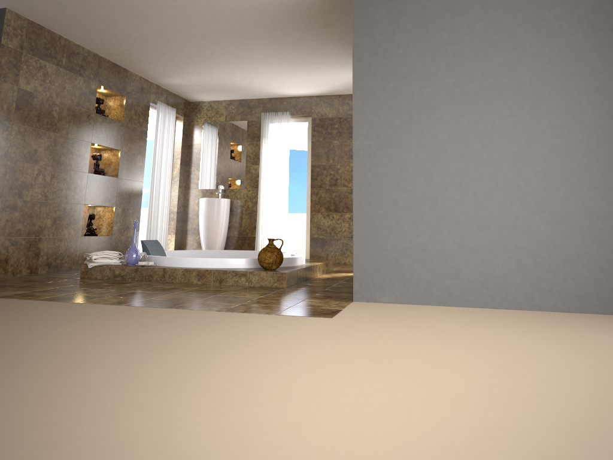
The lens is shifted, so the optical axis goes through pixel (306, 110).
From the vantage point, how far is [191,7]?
4.88 metres

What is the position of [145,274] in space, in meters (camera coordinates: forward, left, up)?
(4.66, 1.45, -1.47)

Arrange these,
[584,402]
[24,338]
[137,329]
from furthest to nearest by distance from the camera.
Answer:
[137,329] → [24,338] → [584,402]

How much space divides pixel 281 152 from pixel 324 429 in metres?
6.69

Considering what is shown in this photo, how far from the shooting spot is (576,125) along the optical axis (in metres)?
3.46

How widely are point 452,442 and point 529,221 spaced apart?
2.46 m

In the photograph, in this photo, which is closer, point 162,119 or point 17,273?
point 17,273

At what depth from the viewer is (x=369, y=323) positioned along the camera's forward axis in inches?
108

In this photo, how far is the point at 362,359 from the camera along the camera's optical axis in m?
2.00

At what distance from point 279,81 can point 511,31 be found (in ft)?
13.2

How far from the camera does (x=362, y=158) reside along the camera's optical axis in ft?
12.4

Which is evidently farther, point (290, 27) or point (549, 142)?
point (290, 27)

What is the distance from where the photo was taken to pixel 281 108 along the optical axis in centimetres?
813

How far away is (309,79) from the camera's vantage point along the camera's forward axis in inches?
282

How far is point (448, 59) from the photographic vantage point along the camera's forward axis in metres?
3.78

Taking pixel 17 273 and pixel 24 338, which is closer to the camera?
pixel 24 338

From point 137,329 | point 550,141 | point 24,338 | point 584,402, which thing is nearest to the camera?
point 584,402

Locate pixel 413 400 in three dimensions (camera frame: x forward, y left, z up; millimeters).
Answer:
(1521, -314, -851)

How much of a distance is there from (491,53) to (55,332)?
3.16 metres

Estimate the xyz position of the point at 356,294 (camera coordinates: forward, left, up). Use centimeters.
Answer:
(358, -35, -127)

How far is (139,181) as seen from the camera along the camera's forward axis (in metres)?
7.01

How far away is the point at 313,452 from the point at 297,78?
20.0ft

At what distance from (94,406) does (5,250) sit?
4087mm
